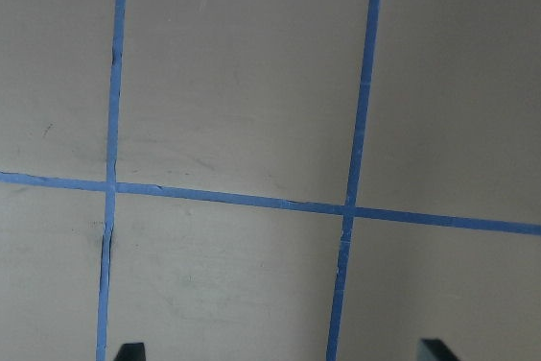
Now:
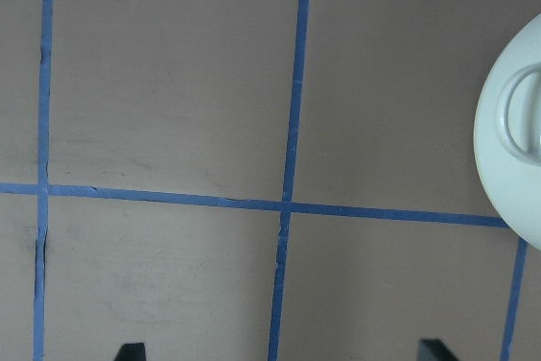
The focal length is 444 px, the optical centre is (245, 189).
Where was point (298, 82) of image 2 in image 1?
[366, 83]
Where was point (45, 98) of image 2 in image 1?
[115, 98]
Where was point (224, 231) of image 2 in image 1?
[285, 234]
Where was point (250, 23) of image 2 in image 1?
[319, 24]
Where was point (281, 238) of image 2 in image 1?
[343, 243]
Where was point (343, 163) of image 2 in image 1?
[411, 168]
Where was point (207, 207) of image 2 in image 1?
[269, 209]
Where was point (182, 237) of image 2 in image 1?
[243, 238]
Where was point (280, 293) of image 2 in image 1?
[340, 298]
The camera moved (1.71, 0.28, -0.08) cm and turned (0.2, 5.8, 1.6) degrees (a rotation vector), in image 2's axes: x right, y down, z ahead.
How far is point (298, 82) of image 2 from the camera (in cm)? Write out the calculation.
Match in image 1: (366, 83)
Lens distortion: small
Without the rotation = (366, 83) rotated by (-0.2, -5.8, -1.6) degrees = (316, 84)
Shift in x = 316 - 298 = 18 px
Pixels from centre = 316 - 245 = 71 px
Depth = (focal length * move right - pixels from centre * move ahead) / shift = (444 * 1.71 - 71 * (-0.08)) / 18 = (759.24 - (-5.68)) / 18 = 764.92 / 18 = 42.5 cm
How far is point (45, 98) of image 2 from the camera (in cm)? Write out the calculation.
Match in image 1: (115, 98)
Lens distortion: small
Without the rotation = (115, 98) rotated by (-0.2, -5.8, -1.6) degrees = (62, 101)
Shift in x = 62 - 45 = 17 px
Pixels from centre = 62 - 245 = -183 px
Depth = (focal length * move right - pixels from centre * move ahead) / shift = (444 * 1.71 - (-183) * (-0.08)) / 17 = (759.24 - 14.64) / 17 = 744.6 / 17 = 43.8 cm
